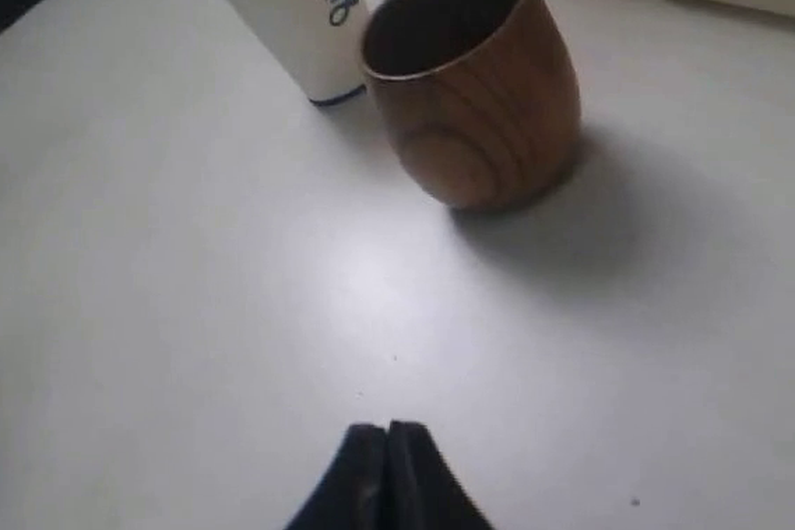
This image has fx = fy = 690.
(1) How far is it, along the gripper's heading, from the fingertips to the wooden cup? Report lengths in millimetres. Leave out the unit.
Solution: 134
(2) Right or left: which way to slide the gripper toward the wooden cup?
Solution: right
